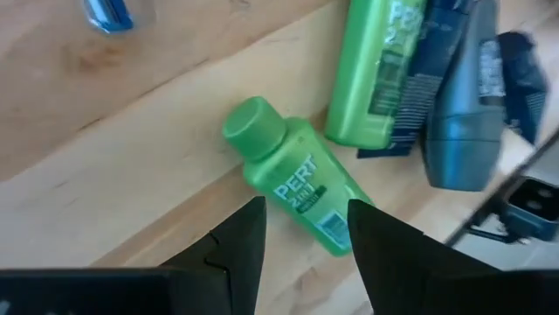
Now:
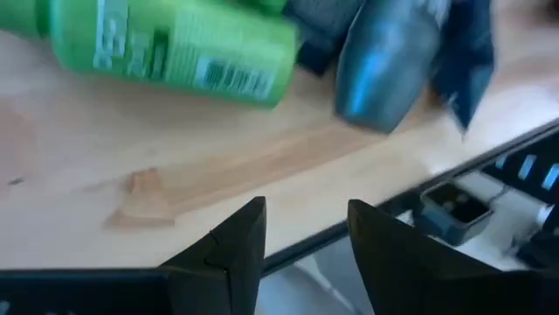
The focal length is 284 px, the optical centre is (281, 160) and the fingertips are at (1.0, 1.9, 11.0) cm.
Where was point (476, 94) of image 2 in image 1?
[535, 114]
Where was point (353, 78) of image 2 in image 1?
[442, 161]
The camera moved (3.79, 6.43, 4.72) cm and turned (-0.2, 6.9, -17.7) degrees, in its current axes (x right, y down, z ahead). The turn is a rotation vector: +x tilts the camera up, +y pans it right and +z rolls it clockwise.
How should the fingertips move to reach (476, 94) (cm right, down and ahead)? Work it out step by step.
In image 1: (535, 114)
Lens distortion: small
Corrected for the turn = (535, 114) rotated by (0.2, -6.9, 17.7) degrees = (481, 184)
Disparity in y = 184 - 94 = 90 px
Pixels from centre = 184 - 160 = 24 px
Depth = (focal length * move down - pixels from centre * move ahead) / disparity = (284 * 6.43 - 24 * 4.72) / 90 = (1826.12 - 113.28) / 90 = 1712.84 / 90 = 19.0 cm
Right of the camera: about 13.2 cm
Down from the camera: about -4.4 cm
Offset = (right, down, depth) - fingertips = (13.2, -4.4, 19.0) - (1.0, 1.9, 11.0) = (12.2, -6.3, 8.0) cm
Between the fingers? no
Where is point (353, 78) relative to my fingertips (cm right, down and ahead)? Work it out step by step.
In image 1: (442, 161)
Lens distortion: small
Corrected for the turn = (442, 161) rotated by (0.2, -6.9, 17.7) degrees = (393, 201)
Disparity in y = 201 - 78 = 123 px
Pixels from centre = 201 - 160 = 41 px
Depth = (focal length * move down - pixels from centre * move ahead) / disparity = (284 * 6.43 - 41 * 4.72) / 123 = (1826.12 - 193.52) / 123 = 1632.6 / 123 = 13.3 cm
Right of the camera = (x - centre x) * depth / focal length = (353 - 281) * 13.3 / 284 = 3.4 cm
Down from the camera = (y - centre y) * depth / focal length = (78 - 160) * 13.3 / 284 = -3.8 cm
Offset = (right, down, depth) - fingertips = (3.4, -3.8, 13.3) - (1.0, 1.9, 11.0) = (2.4, -5.7, 2.3) cm
Between the fingers? no
